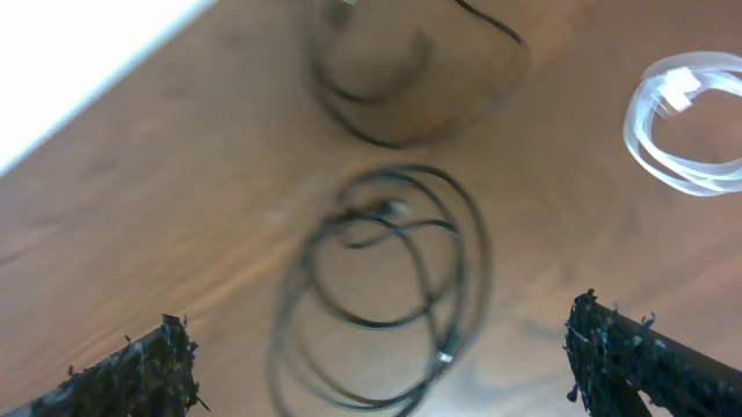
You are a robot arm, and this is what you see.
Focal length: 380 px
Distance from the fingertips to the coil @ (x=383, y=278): 0.27m.
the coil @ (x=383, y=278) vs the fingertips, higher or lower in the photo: Higher.
